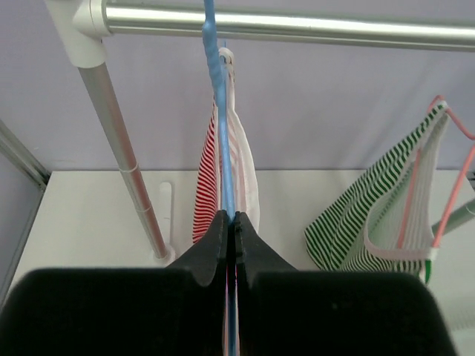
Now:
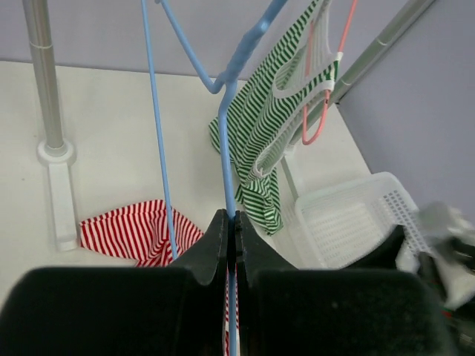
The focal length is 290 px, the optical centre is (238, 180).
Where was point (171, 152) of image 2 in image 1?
hidden
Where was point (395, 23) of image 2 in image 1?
out of view
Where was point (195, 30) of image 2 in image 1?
[294, 136]
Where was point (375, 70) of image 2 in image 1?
out of view
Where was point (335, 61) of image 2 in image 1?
[428, 261]
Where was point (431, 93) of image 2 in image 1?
out of view
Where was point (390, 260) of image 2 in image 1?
out of view
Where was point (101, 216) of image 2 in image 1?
hidden
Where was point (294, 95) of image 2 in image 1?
[384, 259]
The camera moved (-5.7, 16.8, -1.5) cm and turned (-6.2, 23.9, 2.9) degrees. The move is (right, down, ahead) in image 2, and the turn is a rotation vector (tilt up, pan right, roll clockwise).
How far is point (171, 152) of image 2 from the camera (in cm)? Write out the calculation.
Match in image 1: hidden, so can't triangulate
Estimated depth ≈ 63.1 cm
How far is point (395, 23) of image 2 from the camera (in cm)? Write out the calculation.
Match in image 1: out of view, so can't triangulate
Estimated depth ≈ 45.1 cm
